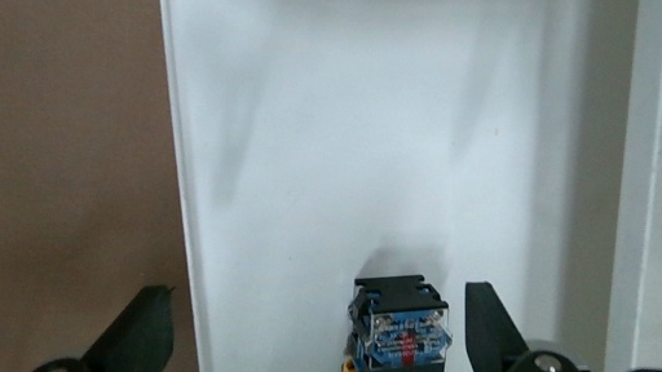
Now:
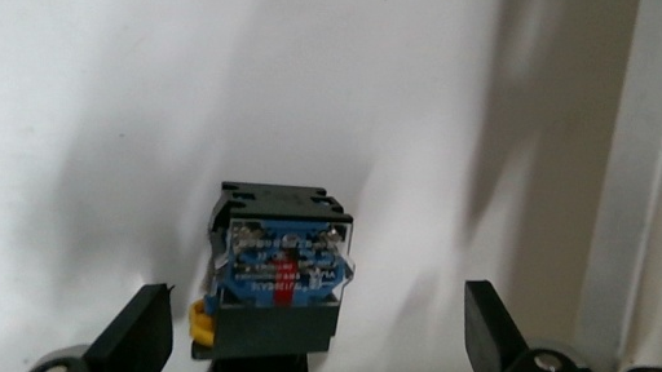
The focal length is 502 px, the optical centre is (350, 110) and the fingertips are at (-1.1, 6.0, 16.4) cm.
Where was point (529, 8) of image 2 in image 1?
[557, 132]
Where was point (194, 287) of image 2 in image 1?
[341, 349]
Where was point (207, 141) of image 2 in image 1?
[344, 255]
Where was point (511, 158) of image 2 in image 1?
[555, 232]
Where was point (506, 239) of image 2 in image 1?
[557, 288]
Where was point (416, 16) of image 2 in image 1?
[476, 150]
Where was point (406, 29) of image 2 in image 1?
[470, 159]
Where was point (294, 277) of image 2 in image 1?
[414, 347]
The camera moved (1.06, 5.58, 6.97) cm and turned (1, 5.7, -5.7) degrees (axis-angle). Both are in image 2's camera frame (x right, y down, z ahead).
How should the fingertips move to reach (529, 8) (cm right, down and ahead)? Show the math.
Same point in image 1: (557, 132)
Lens distortion: small
With the camera's turn undone = (557, 132) rotated by (-1, -5.7, 5.7) degrees = (498, 157)
Parallax in y = 157 - 8 = 149 px
Pixels from centre = 157 - 110 = 47 px
Depth = (focal length * move down - pixels from centre * move ahead) / parallax = (502 * 5.58 - 47 * 6.97) / 149 = (2801.16 - 327.59) / 149 = 2473.57 / 149 = 16.6 cm
Right of the camera = (x - centre x) * depth / focal length = (529 - 350) * 16.6 / 502 = 5.9 cm
Down from the camera = (y - centre y) * depth / focal length = (8 - 110) * 16.6 / 502 = -3.4 cm
From the fingertips = (right, down, depth) - fingertips = (5.9, -3.4, 16.6) - (-1.1, 6.0, 16.4) = (7.0, -9.4, 0.2) cm
Between the fingers? no
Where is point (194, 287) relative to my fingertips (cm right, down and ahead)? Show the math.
Same point in image 1: (341, 349)
Lens distortion: small
With the camera's turn undone = (341, 349) rotated by (-1, -5.7, 5.7) degrees = (266, 357)
Parallax in x = 266 - 194 = 72 px
Pixels from centre = 266 - 350 = -84 px
Depth = (focal length * move right - pixels from centre * move ahead) / parallax = (502 * 1.06 - (-84) * 6.97) / 72 = (532.12 - (-585.48)) / 72 = 1117.6 / 72 = 15.5 cm
Right of the camera = (x - centre x) * depth / focal length = (194 - 350) * 15.5 / 502 = -4.8 cm
Down from the camera = (y - centre y) * depth / focal length = (287 - 110) * 15.5 / 502 = 5.5 cm
From the fingertips = (right, down, depth) - fingertips = (-4.8, 5.5, 15.5) - (-1.1, 6.0, 16.4) = (-3.7, -0.5, -0.9) cm
Between the fingers? maybe
